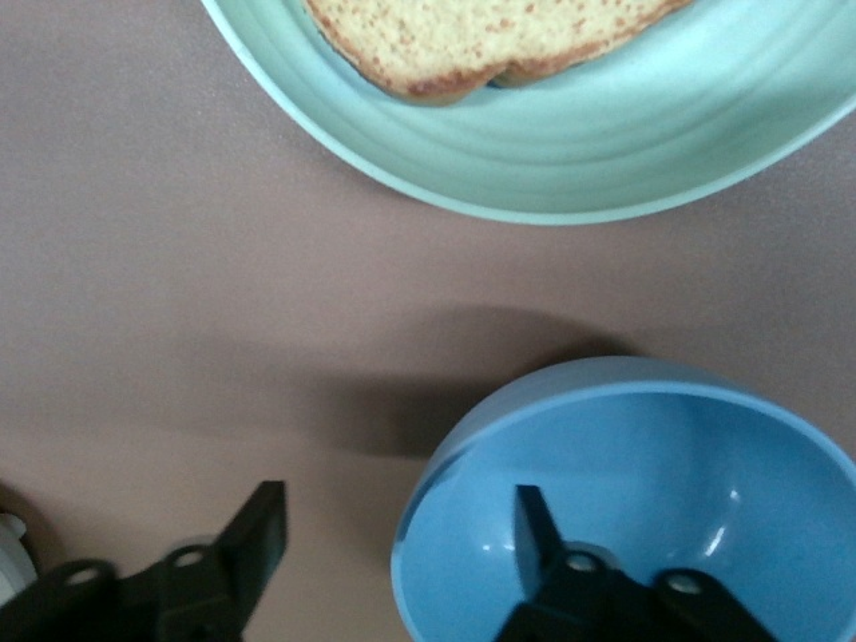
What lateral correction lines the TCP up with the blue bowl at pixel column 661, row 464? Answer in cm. 9.5 to the right
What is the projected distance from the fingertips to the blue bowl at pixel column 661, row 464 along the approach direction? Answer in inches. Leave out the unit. 1.1
